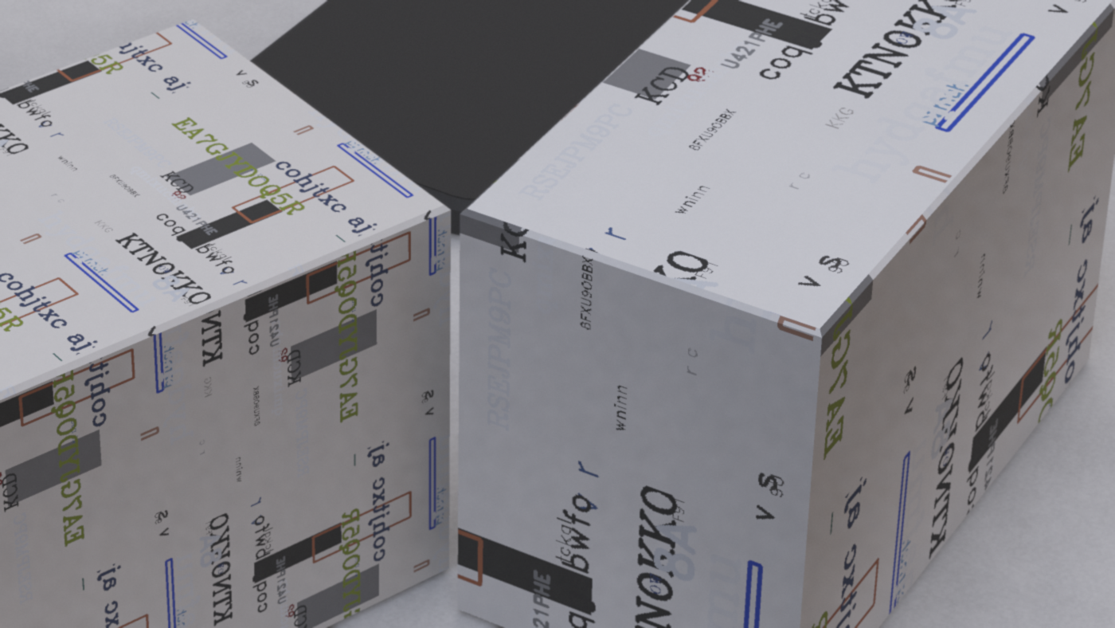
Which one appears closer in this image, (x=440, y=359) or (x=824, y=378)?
(x=824, y=378)

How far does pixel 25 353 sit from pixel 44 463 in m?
0.017

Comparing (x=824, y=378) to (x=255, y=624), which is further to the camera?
(x=255, y=624)

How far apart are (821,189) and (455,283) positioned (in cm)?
13.0

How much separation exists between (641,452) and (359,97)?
0.170 m

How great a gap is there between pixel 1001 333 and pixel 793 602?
72 millimetres

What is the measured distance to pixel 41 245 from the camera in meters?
0.569

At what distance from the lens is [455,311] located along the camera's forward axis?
0.683 meters

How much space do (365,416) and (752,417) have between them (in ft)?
0.218

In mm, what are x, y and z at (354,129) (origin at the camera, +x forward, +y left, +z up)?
(716, 38, 35)

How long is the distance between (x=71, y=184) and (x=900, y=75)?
5.20 inches

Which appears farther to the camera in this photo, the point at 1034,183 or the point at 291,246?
the point at 1034,183

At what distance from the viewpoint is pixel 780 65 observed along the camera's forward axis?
0.603m

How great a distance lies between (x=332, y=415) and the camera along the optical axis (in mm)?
586

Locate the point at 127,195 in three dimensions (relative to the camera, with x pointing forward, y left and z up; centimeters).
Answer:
(58.1, 6.6, 1.8)

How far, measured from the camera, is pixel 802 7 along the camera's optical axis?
0.618 metres

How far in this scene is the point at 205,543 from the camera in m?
0.581

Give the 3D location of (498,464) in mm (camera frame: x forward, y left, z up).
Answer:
(592, 9, -23)

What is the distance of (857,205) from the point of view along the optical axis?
0.571 metres

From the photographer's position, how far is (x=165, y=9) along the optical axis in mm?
765

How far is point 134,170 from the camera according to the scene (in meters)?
0.586
